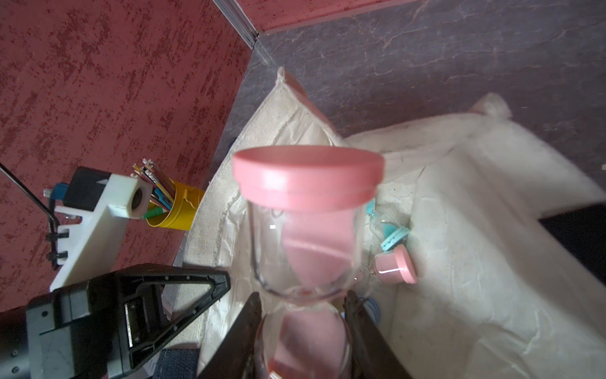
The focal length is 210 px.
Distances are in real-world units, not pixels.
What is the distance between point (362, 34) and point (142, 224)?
640 millimetres

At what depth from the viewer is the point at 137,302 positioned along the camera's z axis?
0.167 meters

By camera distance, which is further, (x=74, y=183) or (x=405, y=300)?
(x=405, y=300)

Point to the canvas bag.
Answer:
(459, 262)

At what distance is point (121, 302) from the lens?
159 millimetres

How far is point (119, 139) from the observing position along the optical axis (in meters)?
0.454

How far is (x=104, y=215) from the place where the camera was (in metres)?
0.171

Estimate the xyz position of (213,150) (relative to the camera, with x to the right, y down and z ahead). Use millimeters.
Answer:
(-260, -102, 643)

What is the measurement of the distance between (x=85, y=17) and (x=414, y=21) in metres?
0.603

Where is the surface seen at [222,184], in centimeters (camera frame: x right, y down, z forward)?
(-6.6, -0.1, 18.2)

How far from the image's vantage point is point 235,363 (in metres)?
0.062

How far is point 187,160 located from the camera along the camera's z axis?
583 millimetres

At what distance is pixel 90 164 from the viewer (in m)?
0.424

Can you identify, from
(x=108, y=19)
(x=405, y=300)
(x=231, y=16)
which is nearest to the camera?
(x=405, y=300)

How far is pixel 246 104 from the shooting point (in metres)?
0.565

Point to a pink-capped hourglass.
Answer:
(306, 230)

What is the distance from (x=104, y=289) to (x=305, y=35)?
0.581 metres

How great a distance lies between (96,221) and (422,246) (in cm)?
33.9

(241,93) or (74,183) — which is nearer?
(74,183)
